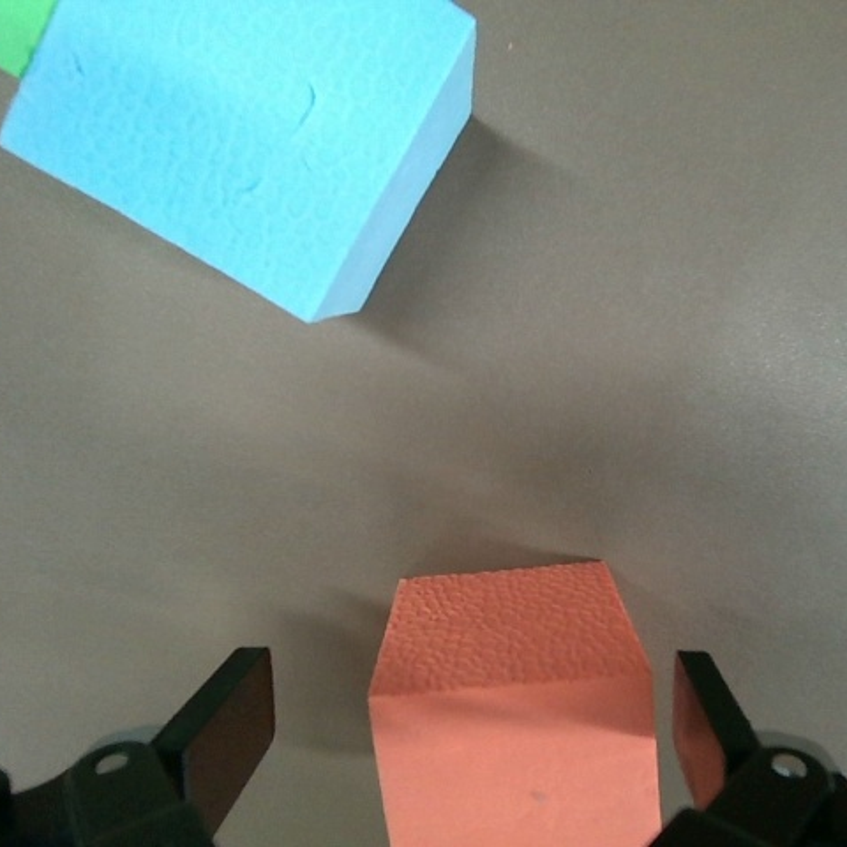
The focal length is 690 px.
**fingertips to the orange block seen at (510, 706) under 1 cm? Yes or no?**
No

